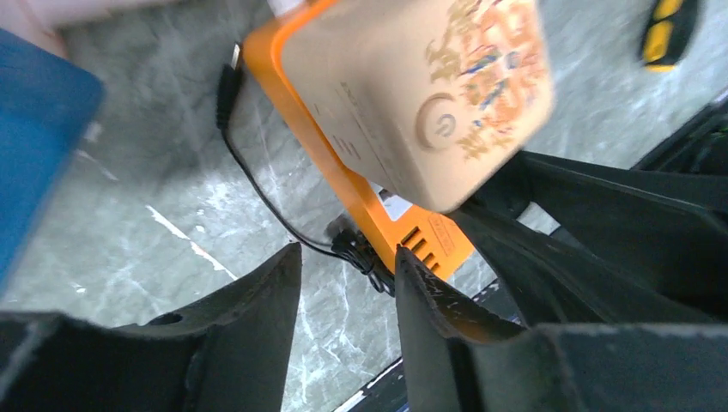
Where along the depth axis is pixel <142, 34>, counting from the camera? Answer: From where the picture was taken, pixel <142, 34> is about 137mm away.
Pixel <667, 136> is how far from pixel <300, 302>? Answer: The distance of pixel <300, 302> from pixel <667, 136> is about 338mm.
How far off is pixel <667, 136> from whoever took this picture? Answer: The picture puts pixel <667, 136> at a depth of 319mm.
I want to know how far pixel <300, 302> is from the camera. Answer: By my estimate, pixel <300, 302> is 229mm from the camera.
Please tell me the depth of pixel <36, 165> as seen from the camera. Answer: In camera coordinates, pixel <36, 165> has a depth of 70mm.
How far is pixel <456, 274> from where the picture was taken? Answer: Measured from the camera, pixel <456, 274> is 281mm away.
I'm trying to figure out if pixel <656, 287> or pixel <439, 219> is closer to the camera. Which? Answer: Between pixel <656, 287> and pixel <439, 219>, the lens is nearest to pixel <656, 287>.
